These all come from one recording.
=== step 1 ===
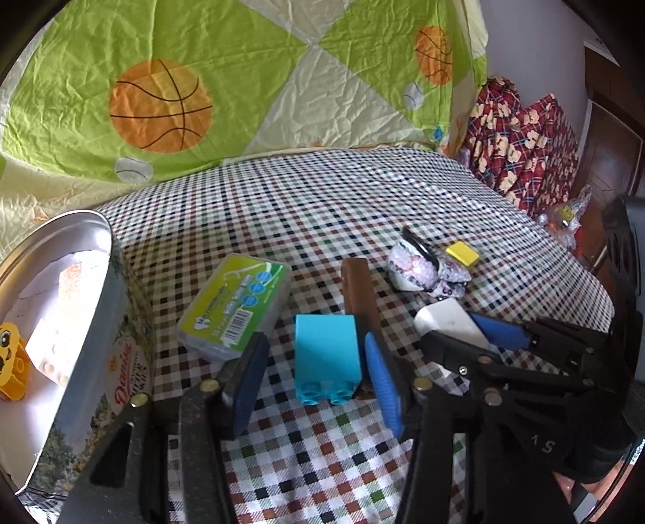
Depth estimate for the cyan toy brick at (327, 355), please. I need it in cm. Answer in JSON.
{"estimate_cm": 11.5}
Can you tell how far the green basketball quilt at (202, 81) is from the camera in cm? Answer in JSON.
{"estimate_cm": 23.9}
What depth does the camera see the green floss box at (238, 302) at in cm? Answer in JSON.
{"estimate_cm": 14.2}
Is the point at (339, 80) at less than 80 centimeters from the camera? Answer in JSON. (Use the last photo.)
{"estimate": true}
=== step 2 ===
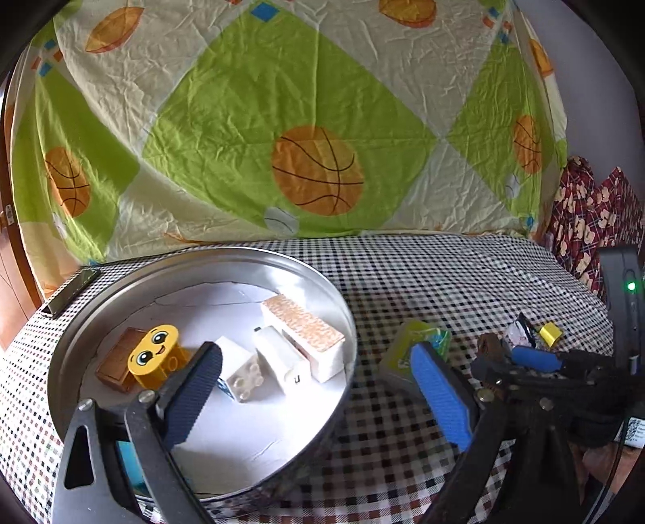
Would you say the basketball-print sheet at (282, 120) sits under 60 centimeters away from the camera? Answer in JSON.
{"estimate": true}
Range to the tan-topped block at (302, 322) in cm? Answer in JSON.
{"estimate_cm": 18.0}
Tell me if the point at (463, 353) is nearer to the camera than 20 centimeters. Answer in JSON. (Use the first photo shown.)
{"estimate": true}
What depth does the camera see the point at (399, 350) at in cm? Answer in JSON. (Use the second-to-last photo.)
{"estimate_cm": 15.1}
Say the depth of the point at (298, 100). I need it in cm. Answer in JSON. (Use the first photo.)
{"estimate_cm": 33.2}
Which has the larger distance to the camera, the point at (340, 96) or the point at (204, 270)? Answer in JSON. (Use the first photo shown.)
{"estimate": "point at (340, 96)"}
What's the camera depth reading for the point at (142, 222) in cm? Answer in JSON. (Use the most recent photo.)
{"estimate_cm": 38.0}
